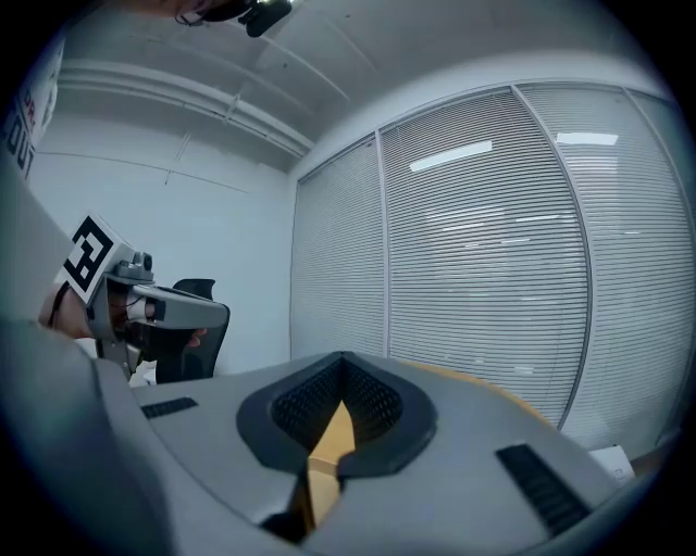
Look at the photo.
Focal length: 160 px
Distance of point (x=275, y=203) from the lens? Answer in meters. 1.80
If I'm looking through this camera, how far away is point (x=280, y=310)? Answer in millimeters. 1665
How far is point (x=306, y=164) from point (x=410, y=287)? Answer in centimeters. 184
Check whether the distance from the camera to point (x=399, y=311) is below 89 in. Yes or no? yes
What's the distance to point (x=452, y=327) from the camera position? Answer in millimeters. 733
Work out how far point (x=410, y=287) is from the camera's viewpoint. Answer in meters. 0.90
